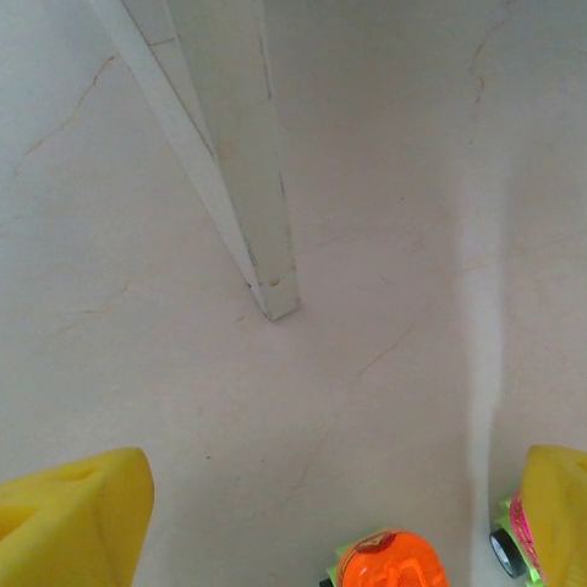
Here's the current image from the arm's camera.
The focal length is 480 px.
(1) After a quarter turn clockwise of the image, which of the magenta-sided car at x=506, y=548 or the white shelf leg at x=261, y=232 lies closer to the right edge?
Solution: the white shelf leg
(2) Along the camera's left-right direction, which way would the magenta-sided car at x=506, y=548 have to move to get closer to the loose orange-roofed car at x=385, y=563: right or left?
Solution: left
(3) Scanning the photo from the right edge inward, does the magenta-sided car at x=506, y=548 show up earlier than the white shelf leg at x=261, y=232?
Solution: yes
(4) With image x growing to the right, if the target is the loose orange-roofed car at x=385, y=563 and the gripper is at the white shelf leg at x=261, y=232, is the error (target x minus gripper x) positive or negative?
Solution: positive
